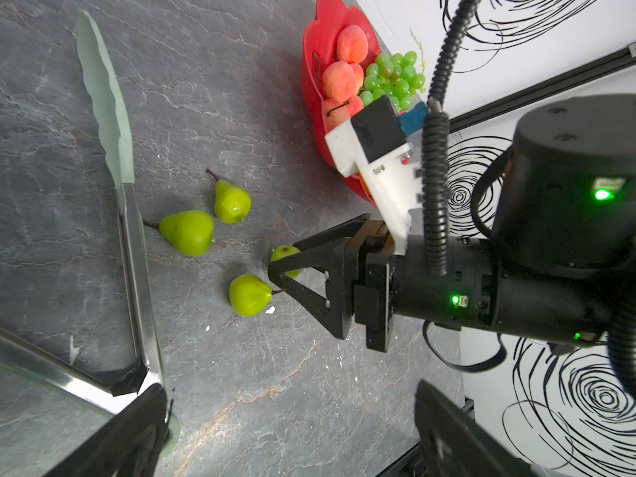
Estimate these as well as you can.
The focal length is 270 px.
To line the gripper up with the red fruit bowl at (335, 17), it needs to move 5.6 centimeters right.
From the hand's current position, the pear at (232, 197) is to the left.
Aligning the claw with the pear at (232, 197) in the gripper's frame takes 4.6 centimeters left and 2.2 centimeters up.
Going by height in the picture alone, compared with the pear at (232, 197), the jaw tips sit lower.
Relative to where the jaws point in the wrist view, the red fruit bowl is 17.1 centimeters up.
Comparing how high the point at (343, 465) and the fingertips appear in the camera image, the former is lower.
